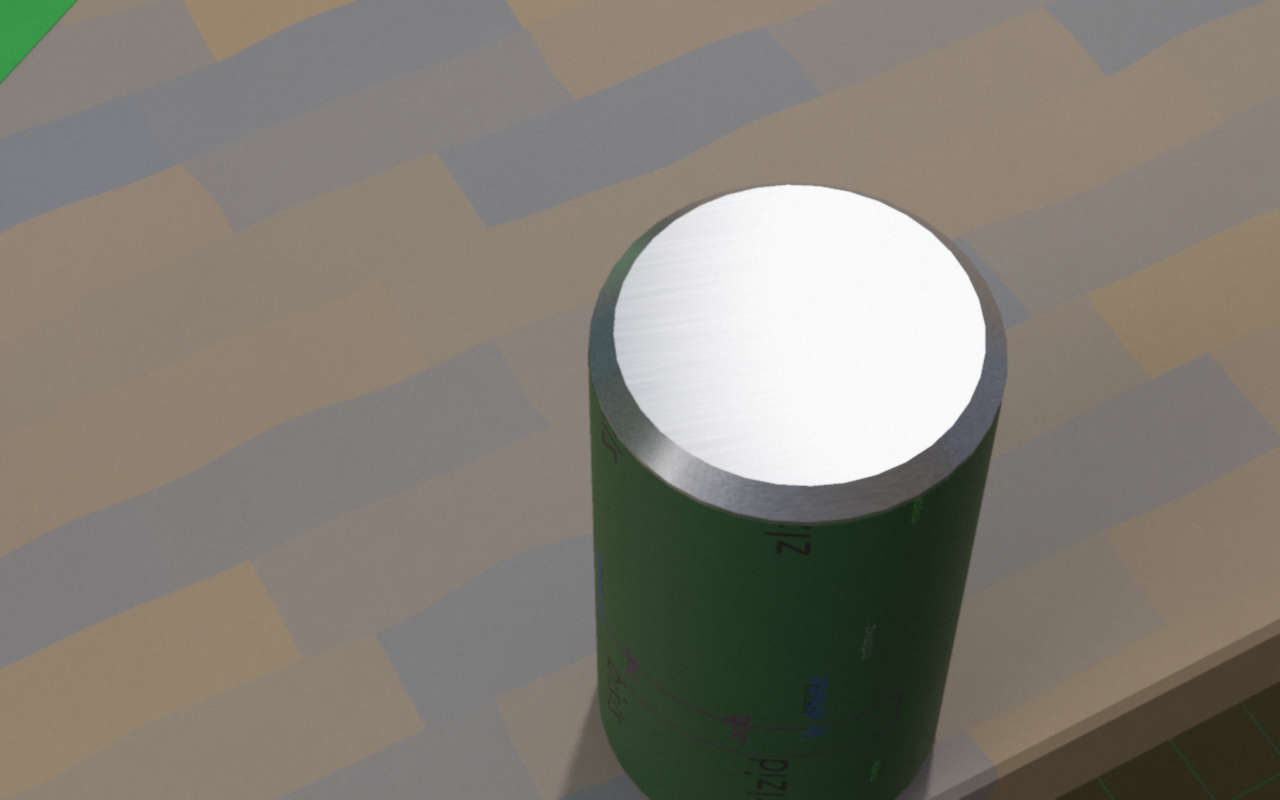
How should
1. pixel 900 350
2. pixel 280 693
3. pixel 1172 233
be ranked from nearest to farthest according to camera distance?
pixel 900 350, pixel 280 693, pixel 1172 233

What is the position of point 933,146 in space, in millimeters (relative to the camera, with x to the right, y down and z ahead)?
(66, -57, 588)

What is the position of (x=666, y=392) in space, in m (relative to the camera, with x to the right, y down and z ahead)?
(0.004, -0.001, 0.401)

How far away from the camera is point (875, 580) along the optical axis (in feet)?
1.346

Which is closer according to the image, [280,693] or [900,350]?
[900,350]

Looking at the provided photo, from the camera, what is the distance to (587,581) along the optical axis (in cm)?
52.3

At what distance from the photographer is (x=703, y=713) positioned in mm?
449

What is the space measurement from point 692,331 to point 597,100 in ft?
0.649

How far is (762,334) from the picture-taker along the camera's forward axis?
407 millimetres

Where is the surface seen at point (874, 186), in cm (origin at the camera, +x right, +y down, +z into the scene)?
(5.2, -4.8, 58.1)

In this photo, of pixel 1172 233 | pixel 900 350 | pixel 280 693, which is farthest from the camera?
pixel 1172 233

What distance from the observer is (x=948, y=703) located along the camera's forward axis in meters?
0.507

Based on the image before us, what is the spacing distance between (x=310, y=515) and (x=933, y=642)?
0.481 feet

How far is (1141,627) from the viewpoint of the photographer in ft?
1.696

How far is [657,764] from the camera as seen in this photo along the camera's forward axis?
47.6 cm

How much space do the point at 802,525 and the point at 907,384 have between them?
2.8cm

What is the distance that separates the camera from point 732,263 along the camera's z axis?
41.5 centimetres

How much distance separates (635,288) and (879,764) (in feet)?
0.362

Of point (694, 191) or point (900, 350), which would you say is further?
point (694, 191)

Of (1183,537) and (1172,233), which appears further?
(1172,233)

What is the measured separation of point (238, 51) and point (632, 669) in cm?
21.6

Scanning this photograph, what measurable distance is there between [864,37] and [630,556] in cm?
21.8

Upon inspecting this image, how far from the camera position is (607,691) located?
481 mm
